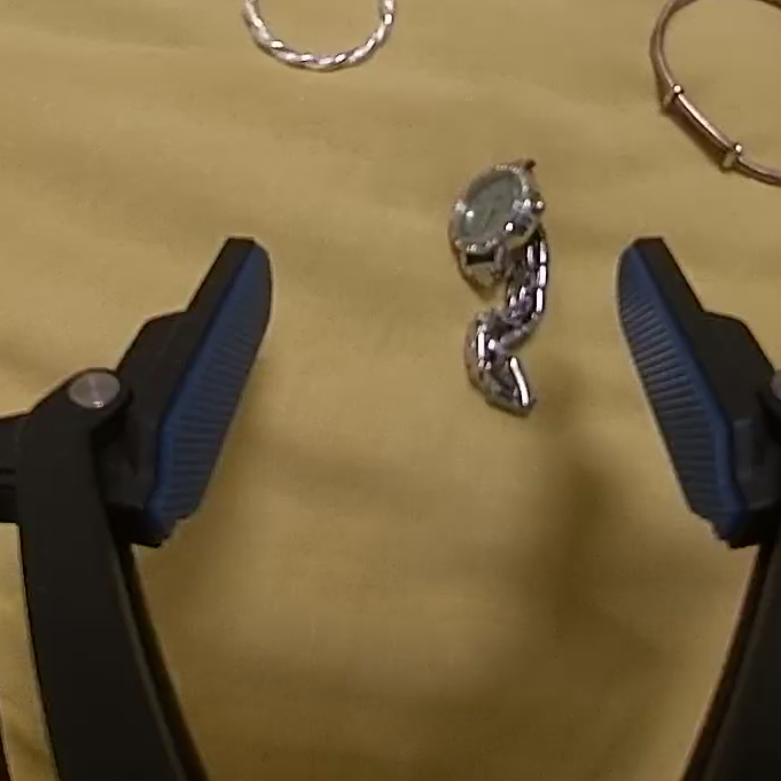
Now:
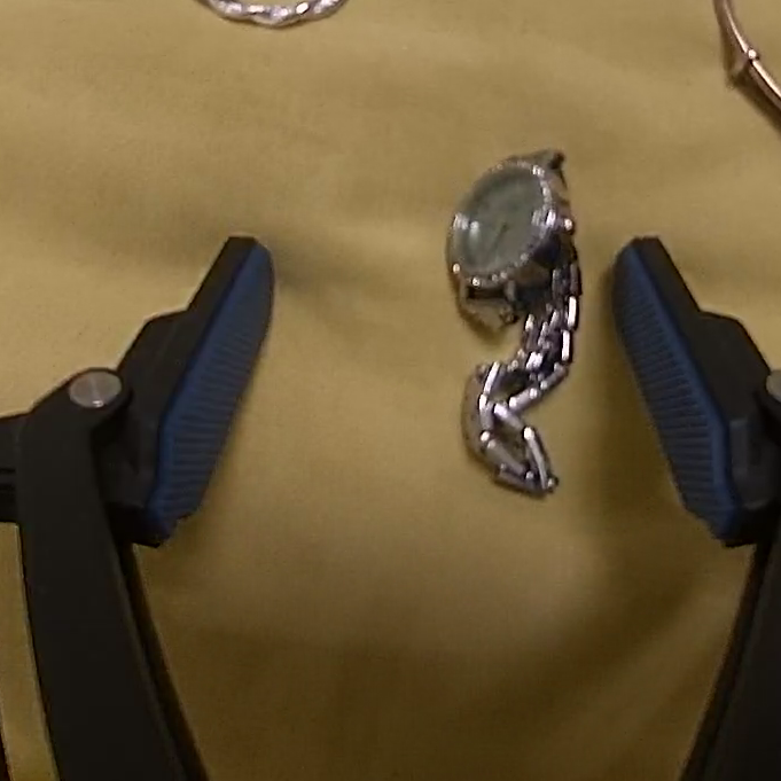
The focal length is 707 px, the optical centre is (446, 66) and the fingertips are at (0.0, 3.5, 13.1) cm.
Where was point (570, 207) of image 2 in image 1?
[541, 197]
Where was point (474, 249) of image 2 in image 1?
[470, 227]
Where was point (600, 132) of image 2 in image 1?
[559, 146]
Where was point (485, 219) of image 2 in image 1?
[478, 207]
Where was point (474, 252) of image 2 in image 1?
[470, 229]
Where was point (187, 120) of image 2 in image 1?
[256, 135]
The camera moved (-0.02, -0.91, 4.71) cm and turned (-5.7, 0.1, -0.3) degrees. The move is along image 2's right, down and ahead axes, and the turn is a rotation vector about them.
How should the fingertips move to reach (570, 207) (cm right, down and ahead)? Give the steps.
Match in image 1: (541, 197)
Lens distortion: small
Corrected for the turn = (541, 197) rotated by (5.7, -0.1, 0.3) degrees = (538, 126)
Parallax in y = 126 - 207 = -81 px
Pixels from centre = 126 - 66 = 60 px
Depth = (focal length * move down - pixels from centre * move ahead) / parallax = (707 * (-0.91) - 60 * 4.71) / (-81) = (-643.37 - 282.6) / (-81) = -925.97 / (-81) = 11.4 cm
Right of the camera = (x - centre x) * depth / focal length = (570 - 446) * 11.4 / 707 = 2.0 cm
Down from the camera = (y - centre y) * depth / focal length = (207 - 66) * 11.4 / 707 = 2.3 cm
Offset = (right, down, depth) - fingertips = (2.0, 2.3, 11.4) - (0.0, 3.5, 13.1) = (2.0, -1.2, -1.7) cm
Between the fingers? maybe
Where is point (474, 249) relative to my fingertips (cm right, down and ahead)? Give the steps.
Match in image 1: (470, 227)
Lens distortion: small
Corrected for the turn = (470, 227) rotated by (5.7, -0.1, 0.3) degrees = (468, 155)
Parallax in y = 155 - 249 = -94 px
Pixels from centre = 155 - 66 = 89 px
Depth = (focal length * move down - pixels from centre * move ahead) / parallax = (707 * (-0.91) - 89 * 4.71) / (-94) = (-643.37 - 419.19) / (-94) = -1062.56 / (-94) = 11.3 cm
Right of the camera = (x - centre x) * depth / focal length = (474 - 446) * 11.3 / 707 = 0.4 cm
Down from the camera = (y - centre y) * depth / focal length = (249 - 66) * 11.3 / 707 = 2.9 cm
Offset = (right, down, depth) - fingertips = (0.4, 2.9, 11.3) - (0.0, 3.5, 13.1) = (0.4, -0.6, -1.8) cm
Between the fingers? yes
